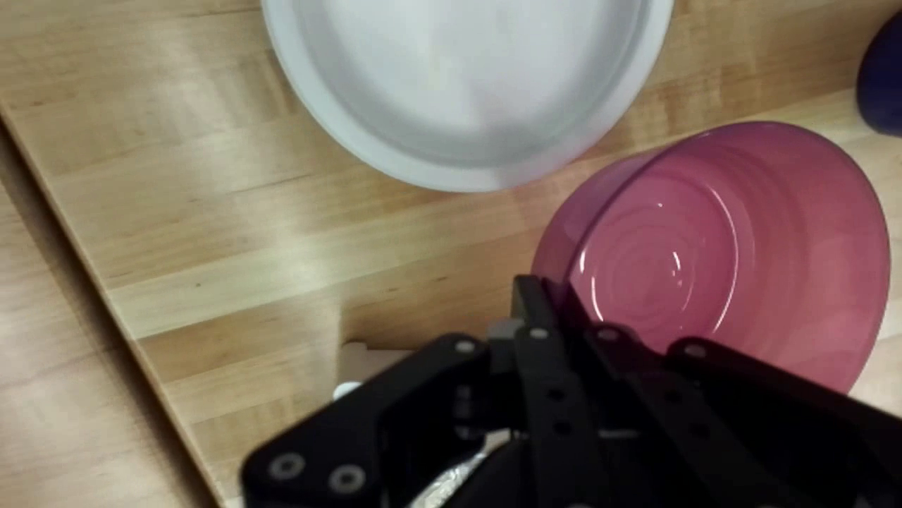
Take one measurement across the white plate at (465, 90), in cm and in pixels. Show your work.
Real size ≈ 13.8 cm
Opposite edges: (299, 95), (635, 95)
Apparent size = 635 − 299 = 336 px
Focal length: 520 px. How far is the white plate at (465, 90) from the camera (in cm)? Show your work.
Depth = focal length × real size / apparent size = 520 × 13.8 / 336 = 21.4 cm
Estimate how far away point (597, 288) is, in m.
0.219
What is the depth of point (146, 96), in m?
0.205
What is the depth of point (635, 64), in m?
0.217
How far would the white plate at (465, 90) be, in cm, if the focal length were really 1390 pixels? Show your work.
Depth = focal length × real size / apparent size = 1390 × 13.8 / 336 = 57.1 cm
